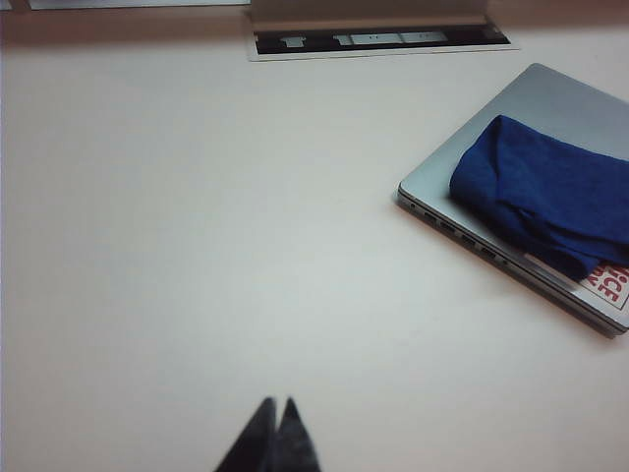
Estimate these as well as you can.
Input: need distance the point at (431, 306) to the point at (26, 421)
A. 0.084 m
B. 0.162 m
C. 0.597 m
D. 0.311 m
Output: D.
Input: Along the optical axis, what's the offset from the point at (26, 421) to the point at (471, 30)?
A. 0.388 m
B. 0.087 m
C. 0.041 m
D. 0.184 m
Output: A.
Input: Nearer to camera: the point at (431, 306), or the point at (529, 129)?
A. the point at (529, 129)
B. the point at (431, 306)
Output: B.
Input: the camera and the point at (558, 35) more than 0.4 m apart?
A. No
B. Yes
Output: B.
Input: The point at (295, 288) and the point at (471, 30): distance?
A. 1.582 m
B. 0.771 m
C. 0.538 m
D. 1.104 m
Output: C.
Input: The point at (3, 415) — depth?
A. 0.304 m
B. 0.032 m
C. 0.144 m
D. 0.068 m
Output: A.
